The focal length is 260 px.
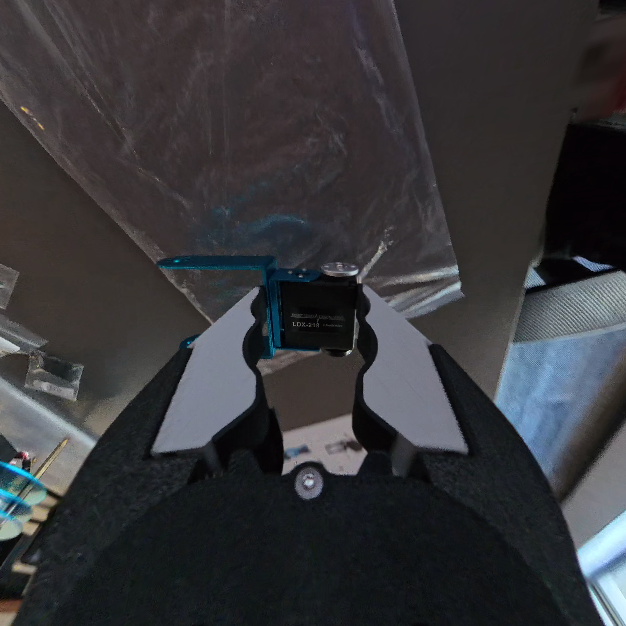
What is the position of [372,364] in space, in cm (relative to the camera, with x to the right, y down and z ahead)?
(1.9, 1.6, 8.5)

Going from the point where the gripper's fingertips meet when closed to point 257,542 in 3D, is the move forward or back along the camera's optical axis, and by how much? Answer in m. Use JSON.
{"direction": "back", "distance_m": 0.109}

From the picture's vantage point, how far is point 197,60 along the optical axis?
0.12 m

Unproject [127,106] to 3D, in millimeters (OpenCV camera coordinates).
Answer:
(-90, -100, 127)

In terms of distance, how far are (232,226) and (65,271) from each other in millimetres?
123

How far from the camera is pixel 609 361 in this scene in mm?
1275

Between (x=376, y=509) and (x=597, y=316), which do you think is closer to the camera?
(x=376, y=509)

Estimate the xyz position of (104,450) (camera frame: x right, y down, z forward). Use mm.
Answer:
(-48, 32, 61)

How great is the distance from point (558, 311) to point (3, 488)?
61.3 centimetres

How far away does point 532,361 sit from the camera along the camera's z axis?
127.9 centimetres

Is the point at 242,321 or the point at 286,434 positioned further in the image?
the point at 286,434

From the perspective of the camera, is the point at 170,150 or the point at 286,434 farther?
the point at 286,434

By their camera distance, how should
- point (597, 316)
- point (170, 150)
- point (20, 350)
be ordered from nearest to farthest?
point (170, 150) → point (20, 350) → point (597, 316)

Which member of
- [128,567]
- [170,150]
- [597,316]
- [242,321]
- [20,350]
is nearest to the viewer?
[128,567]

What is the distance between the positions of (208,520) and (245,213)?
14.7 cm

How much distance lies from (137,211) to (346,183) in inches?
4.85

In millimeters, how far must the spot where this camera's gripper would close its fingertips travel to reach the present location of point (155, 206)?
104

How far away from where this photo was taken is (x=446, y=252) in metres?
0.17

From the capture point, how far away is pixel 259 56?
0.12m

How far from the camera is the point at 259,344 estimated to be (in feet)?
0.34

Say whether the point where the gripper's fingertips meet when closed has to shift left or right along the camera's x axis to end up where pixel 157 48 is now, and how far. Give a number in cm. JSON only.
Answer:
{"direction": "left", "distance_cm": 6.9}

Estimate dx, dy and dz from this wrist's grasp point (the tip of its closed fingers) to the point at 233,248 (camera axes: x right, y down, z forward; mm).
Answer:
(-51, -27, 16)

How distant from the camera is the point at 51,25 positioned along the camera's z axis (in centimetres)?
11.2

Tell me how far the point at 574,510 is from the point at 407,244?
308.5cm

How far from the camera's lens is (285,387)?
246 millimetres

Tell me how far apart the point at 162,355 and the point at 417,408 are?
218 mm

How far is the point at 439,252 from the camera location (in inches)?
6.69
